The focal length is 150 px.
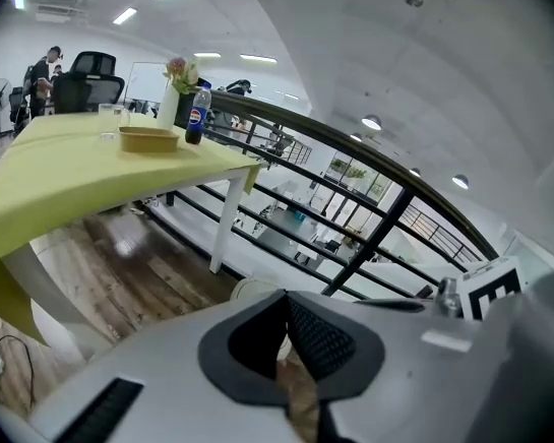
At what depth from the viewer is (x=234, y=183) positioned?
0.641m

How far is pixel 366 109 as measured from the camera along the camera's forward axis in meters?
3.516

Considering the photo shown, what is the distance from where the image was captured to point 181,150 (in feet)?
1.288

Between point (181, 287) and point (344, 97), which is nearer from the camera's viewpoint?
point (181, 287)

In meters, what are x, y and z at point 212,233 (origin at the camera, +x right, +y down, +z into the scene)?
(-0.485, 0.091, 1.117)

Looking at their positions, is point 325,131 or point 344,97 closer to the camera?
point 325,131

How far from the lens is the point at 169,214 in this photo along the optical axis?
1075 millimetres

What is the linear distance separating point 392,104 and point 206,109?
15.670ft

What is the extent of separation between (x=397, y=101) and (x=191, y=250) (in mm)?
5066

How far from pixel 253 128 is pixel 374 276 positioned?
7.112ft

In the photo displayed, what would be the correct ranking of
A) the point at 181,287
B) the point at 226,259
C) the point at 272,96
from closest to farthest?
the point at 181,287, the point at 226,259, the point at 272,96

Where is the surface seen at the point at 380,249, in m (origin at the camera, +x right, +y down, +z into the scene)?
(0.560, 0.156, 0.732)

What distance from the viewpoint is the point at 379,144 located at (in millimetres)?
4783

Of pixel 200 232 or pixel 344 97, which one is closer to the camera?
pixel 200 232

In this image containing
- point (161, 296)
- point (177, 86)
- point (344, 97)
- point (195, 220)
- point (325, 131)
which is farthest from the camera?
point (344, 97)

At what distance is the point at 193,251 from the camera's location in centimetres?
101.1

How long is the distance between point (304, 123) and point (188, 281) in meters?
1.058

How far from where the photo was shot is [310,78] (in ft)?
7.730

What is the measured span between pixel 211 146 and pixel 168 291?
79.4 cm

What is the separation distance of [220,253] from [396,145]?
21.276ft

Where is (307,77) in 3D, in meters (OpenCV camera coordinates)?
(0.586, -2.822, 2.288)

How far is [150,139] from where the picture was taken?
0.287 meters

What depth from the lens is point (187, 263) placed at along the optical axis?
0.918m
